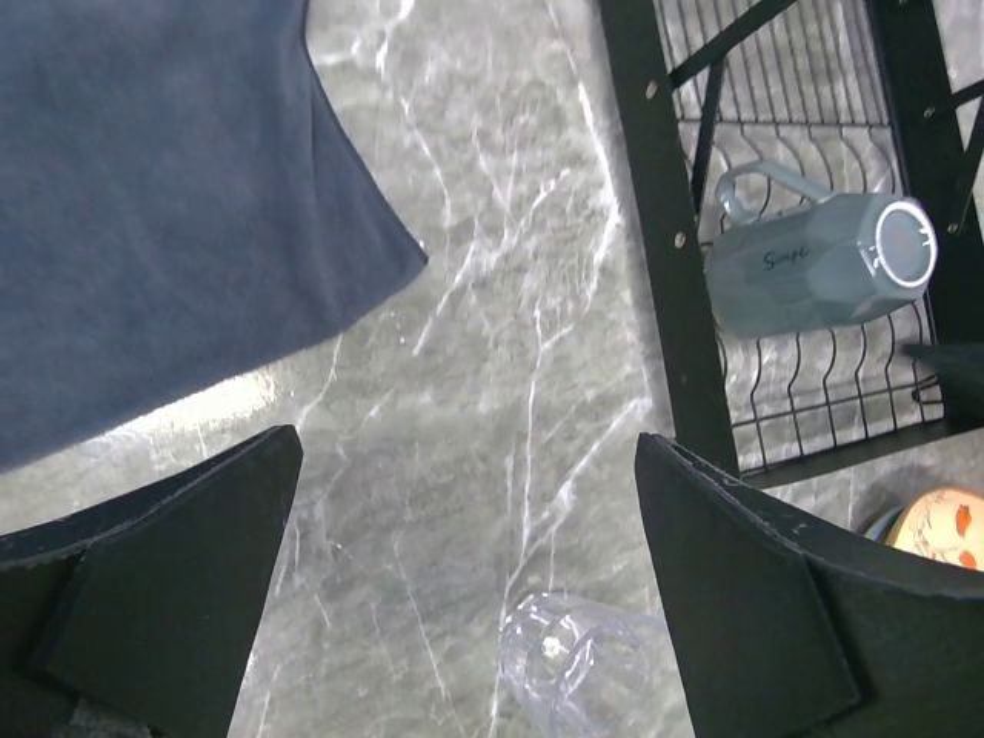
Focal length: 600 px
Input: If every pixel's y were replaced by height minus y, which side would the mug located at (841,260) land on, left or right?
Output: right
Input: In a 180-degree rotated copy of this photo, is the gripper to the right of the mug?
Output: yes
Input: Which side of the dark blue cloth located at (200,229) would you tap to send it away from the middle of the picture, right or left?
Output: right
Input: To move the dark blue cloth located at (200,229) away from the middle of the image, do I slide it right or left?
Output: left
